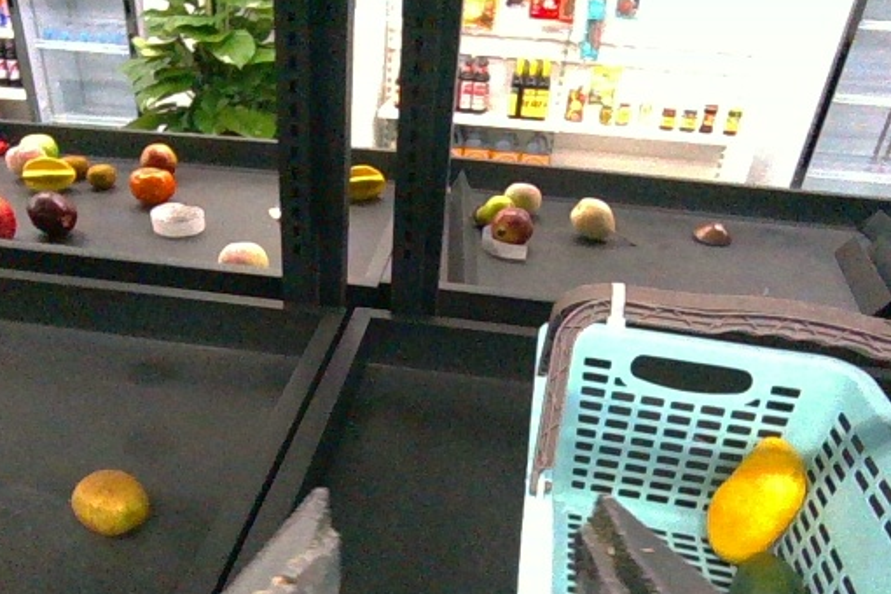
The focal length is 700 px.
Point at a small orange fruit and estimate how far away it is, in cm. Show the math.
Location: (112, 502)
Opposite edges: (85, 477), (136, 528)
Span in pixels = √((136 − 85)² + (528 − 477)²) = 72 px
Real span ≈ 7.3 cm
Depth = focal length × real span ÷ span in pixels = 700 × 7.3 ÷ 72 = 71.0 cm
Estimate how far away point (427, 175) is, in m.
0.872
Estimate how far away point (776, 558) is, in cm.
60.0
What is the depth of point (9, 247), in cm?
108.6
